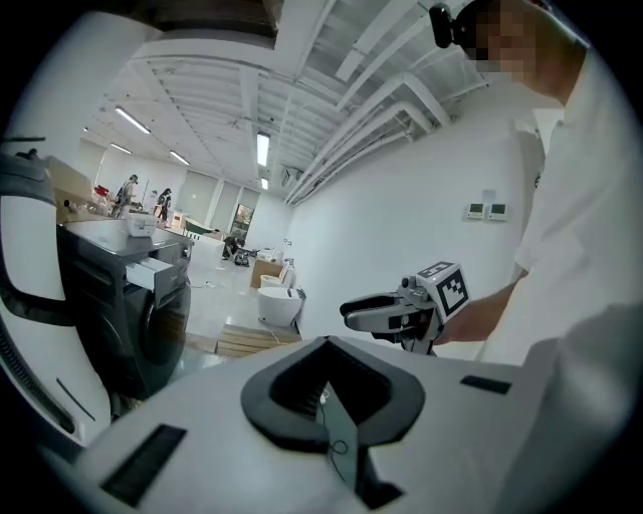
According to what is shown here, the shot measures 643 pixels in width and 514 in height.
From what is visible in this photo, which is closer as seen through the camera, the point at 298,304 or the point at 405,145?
the point at 405,145

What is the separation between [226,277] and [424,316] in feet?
12.137

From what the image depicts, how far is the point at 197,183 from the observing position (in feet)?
13.430

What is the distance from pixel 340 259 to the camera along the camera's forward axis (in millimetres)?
1748

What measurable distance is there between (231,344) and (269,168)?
12.858 feet

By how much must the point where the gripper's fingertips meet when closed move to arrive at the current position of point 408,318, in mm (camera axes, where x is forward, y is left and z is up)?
(81, -114, -32)

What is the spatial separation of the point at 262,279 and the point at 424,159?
2987 millimetres

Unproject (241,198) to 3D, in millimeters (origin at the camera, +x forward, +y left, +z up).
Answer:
(4355, 2604, 1947)

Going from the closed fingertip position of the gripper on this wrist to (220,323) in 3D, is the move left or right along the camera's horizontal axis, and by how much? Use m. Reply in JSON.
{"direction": "left", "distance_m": 1.319}

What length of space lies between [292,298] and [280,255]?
1601 mm

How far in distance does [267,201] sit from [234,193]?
3.934ft

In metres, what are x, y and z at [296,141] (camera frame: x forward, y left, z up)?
(2.184, 0.438, 2.006)

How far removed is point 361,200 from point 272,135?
1880mm

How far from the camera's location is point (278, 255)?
138.26 inches

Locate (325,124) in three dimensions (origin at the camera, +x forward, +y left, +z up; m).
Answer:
(1.660, -0.032, 1.813)

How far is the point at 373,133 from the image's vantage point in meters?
1.338

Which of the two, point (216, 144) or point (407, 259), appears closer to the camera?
point (407, 259)

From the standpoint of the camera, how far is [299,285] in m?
2.718

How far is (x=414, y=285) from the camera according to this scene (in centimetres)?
22.8

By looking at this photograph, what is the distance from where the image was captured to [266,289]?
231.0 centimetres

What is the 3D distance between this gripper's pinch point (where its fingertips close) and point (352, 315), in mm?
107

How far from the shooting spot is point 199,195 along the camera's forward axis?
417.7 cm

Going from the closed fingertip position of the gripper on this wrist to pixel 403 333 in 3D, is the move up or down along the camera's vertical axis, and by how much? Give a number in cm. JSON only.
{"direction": "down", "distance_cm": 5.8}

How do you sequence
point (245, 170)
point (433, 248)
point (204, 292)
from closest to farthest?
point (433, 248), point (204, 292), point (245, 170)

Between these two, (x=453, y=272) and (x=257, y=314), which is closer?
(x=453, y=272)

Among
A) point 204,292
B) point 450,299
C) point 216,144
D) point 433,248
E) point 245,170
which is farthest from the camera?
point 245,170

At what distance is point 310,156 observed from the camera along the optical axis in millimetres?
2544
